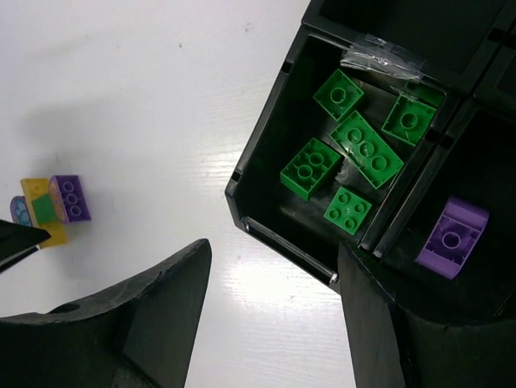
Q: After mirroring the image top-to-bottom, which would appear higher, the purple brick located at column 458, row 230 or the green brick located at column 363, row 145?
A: the purple brick
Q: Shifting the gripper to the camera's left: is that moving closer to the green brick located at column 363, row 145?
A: no
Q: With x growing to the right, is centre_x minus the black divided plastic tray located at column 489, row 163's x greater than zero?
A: no
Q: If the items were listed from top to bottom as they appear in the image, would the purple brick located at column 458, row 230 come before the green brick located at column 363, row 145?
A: no
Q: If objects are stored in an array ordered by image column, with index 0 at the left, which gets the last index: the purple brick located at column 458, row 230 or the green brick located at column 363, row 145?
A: the purple brick
